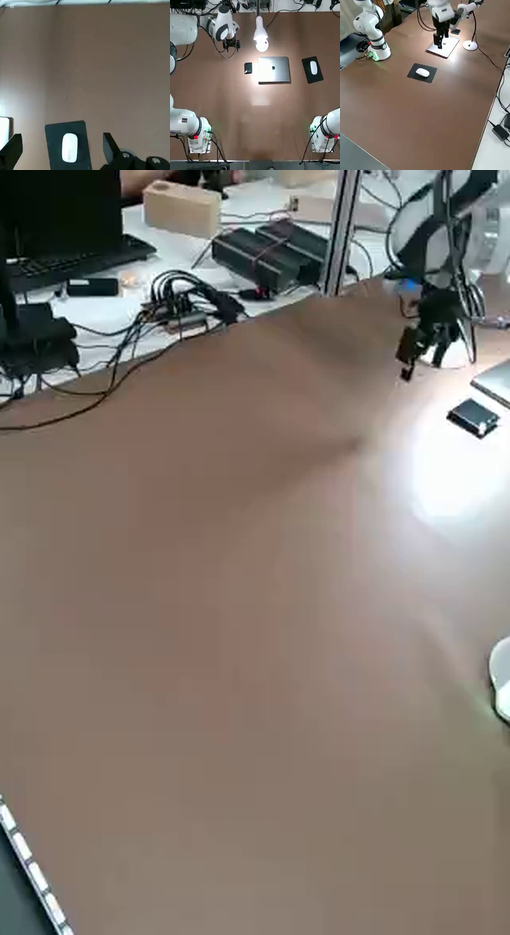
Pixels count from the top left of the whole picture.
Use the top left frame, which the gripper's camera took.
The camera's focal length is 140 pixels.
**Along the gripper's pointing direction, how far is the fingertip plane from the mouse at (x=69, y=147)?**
Only counting the approach direction, the mouse at (x=69, y=147) is forward of the fingertip plane by 0.338 meters.

